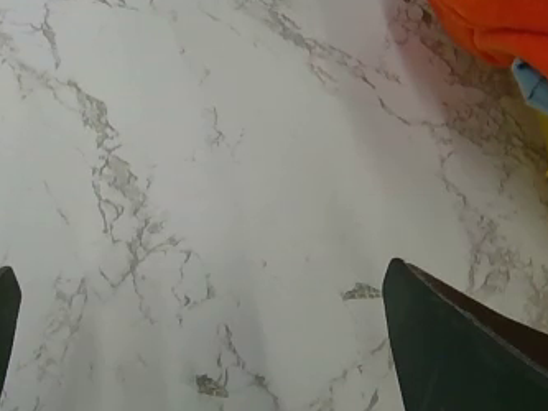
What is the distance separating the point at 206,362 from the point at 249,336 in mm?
17

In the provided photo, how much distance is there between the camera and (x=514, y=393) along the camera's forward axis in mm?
92

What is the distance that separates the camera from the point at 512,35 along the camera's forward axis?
0.641ft

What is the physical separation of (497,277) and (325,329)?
67mm

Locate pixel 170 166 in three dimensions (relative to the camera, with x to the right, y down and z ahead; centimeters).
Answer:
(-4.0, -1.5, 24.4)

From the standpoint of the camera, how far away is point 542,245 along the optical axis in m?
0.247

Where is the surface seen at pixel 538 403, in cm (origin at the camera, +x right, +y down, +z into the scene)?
(3.4, 2.5, 8.6)

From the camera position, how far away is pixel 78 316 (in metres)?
0.211

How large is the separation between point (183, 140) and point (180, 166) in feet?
0.040

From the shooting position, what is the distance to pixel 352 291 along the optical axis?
22.9cm

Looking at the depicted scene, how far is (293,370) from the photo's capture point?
0.212m

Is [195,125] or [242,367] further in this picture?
[195,125]

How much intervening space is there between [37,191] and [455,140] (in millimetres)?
165

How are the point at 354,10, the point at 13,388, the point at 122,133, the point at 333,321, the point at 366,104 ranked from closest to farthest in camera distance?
the point at 13,388 → the point at 333,321 → the point at 122,133 → the point at 366,104 → the point at 354,10

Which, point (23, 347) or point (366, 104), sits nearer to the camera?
point (23, 347)

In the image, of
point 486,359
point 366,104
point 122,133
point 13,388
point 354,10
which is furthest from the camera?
point 354,10

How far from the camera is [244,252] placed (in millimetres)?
231

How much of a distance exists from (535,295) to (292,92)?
4.69 inches

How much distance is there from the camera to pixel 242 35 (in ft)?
0.920

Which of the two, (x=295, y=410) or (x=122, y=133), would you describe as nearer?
(x=295, y=410)

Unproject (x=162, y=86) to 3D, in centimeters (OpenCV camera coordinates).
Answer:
(-4.6, -4.9, 26.2)

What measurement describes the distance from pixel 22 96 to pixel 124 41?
50 mm

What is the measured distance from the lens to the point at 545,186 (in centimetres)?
26.1
